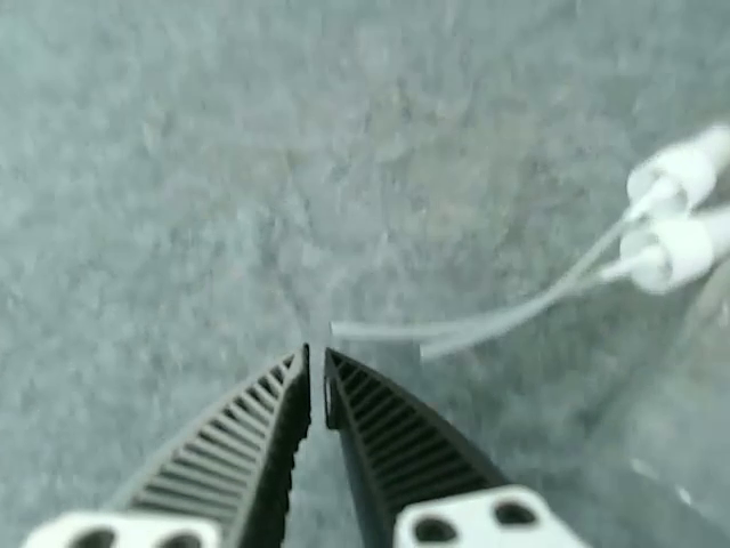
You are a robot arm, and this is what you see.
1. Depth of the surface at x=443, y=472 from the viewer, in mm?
about 87mm
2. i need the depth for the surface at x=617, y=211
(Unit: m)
about 0.195m
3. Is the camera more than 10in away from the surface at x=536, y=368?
no
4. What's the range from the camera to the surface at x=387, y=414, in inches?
about 4.1in
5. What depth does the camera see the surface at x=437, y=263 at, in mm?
about 193mm
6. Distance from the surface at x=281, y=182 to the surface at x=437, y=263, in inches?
about 2.9in
